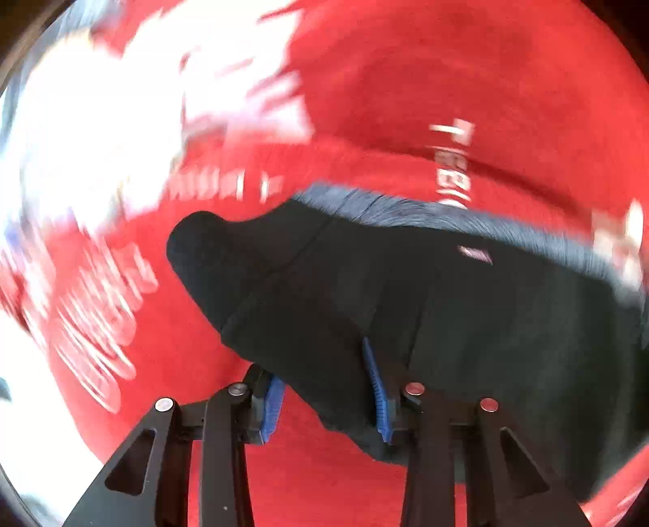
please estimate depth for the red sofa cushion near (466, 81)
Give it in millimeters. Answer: about 136 millimeters
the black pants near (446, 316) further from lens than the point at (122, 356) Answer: no
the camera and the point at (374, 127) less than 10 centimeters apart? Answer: no
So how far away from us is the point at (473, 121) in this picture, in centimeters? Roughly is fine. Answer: about 16 centimeters
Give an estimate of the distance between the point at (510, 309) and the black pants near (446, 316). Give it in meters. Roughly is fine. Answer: about 0.05 meters
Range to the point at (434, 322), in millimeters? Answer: about 138 millimeters
